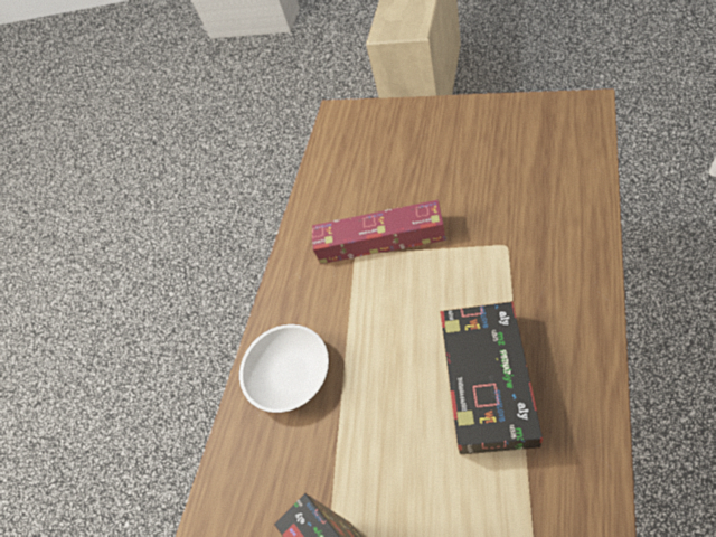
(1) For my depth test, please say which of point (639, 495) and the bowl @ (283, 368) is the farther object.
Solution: Point (639, 495).
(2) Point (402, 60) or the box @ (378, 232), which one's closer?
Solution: The box @ (378, 232).
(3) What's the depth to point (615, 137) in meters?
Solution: 0.829 m.
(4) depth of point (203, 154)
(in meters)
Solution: 2.028 m.
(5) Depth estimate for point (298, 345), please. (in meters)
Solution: 0.750 m.
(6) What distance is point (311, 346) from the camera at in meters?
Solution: 0.740 m.
